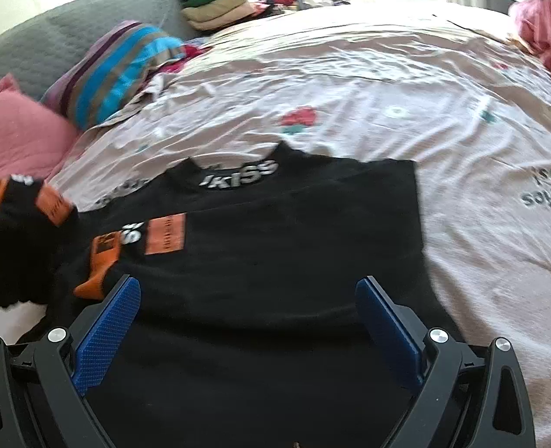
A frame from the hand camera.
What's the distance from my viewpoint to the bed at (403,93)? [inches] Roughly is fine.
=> 14
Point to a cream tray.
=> not in frame
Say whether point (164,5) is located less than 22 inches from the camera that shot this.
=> no
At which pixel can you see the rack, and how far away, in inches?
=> not in frame
